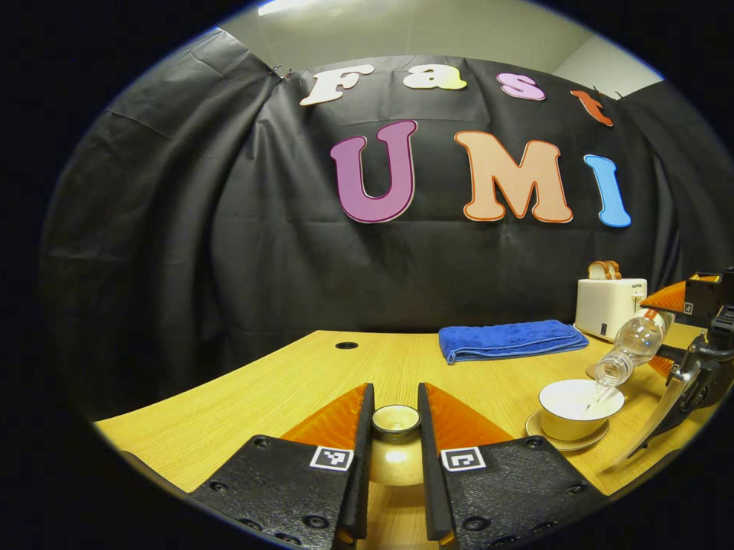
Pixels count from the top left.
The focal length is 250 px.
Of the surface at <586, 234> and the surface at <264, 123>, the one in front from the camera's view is the surface at <586, 234>.
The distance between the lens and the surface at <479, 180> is 55.7 cm.
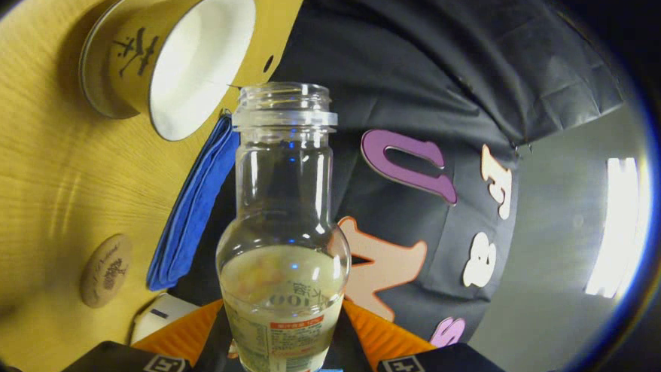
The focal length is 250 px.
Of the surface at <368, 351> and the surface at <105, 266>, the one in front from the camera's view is the surface at <368, 351>.
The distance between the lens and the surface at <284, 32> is 53.0 cm.
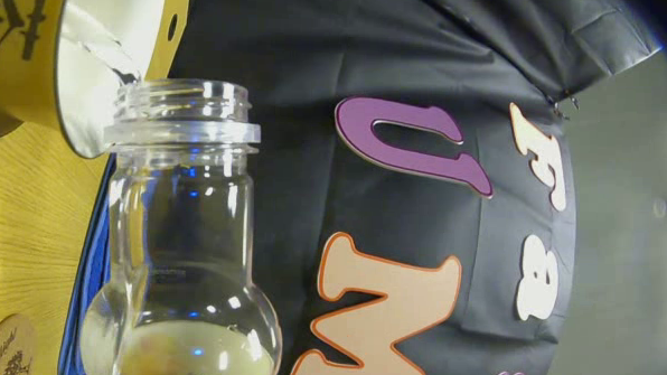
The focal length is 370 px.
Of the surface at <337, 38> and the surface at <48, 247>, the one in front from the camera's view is the surface at <48, 247>.
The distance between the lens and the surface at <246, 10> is 74.7 cm.
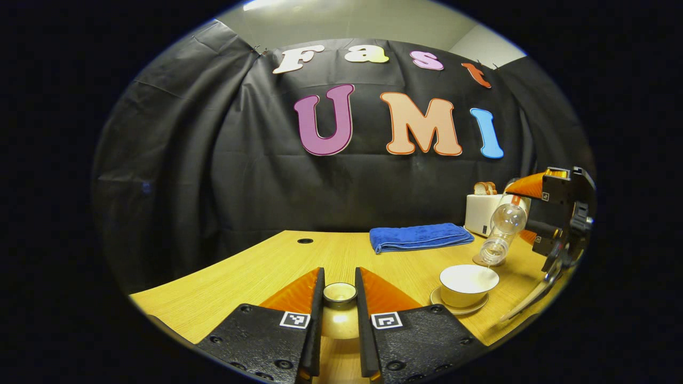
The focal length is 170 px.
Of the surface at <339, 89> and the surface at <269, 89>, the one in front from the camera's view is the surface at <339, 89>.
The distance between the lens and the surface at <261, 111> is 61.8 cm.
